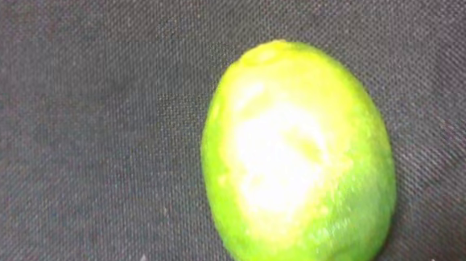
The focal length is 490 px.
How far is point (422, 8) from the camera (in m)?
0.199
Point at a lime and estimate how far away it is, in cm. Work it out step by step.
Location: (298, 165)
Edges: (205, 188), (390, 151)
Span in pixels = sqrt((390 - 205)**2 + (188 - 151)**2) = 189 px
Physical span ~ 5.9 cm
Distance = focal length * physical span / span in pixels = 490 * 5.9 / 189 = 15.3 cm
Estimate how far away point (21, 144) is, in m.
0.204
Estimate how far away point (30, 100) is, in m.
0.204
